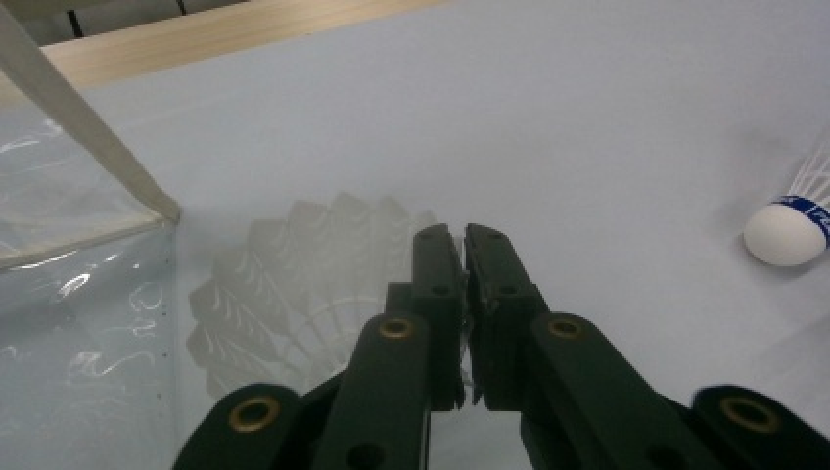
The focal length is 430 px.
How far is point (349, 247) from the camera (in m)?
0.19
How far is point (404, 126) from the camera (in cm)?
23.3
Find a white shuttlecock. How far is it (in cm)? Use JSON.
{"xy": [292, 284], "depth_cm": 17.8}
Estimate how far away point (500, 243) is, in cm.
9.9
